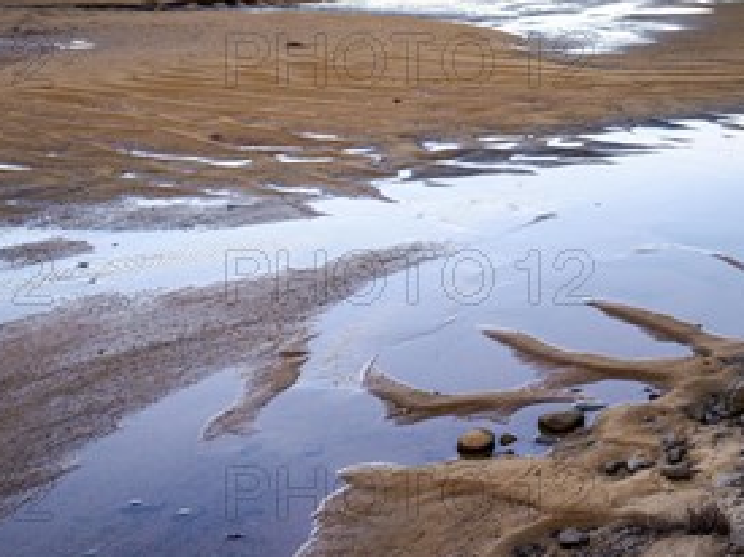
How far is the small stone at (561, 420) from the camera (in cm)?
581.2
